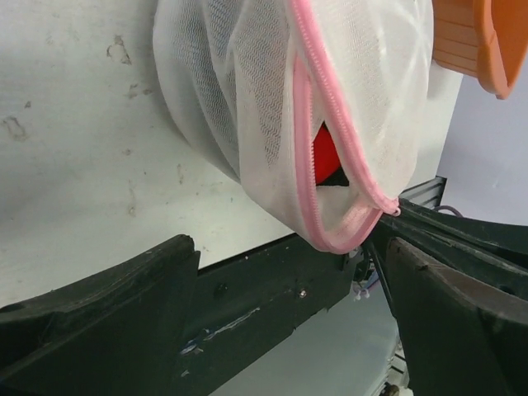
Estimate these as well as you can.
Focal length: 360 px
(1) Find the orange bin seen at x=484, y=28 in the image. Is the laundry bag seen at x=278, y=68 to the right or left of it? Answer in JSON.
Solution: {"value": "left"}
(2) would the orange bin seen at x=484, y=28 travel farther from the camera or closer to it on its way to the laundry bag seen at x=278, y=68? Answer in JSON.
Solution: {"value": "closer"}
